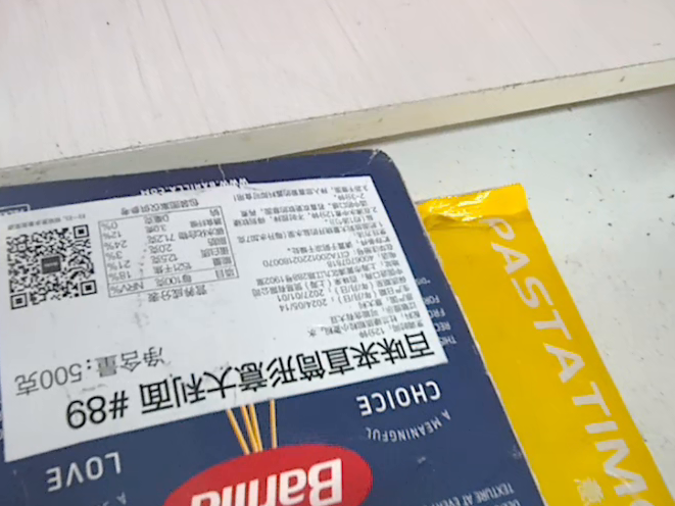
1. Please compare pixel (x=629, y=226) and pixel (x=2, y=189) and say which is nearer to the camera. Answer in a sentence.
Pixel (x=2, y=189) is nearer.
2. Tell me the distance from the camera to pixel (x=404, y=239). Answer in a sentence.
It's roughly 212 millimeters from the lens.
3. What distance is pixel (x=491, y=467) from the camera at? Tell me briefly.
Looks like 177 millimeters.
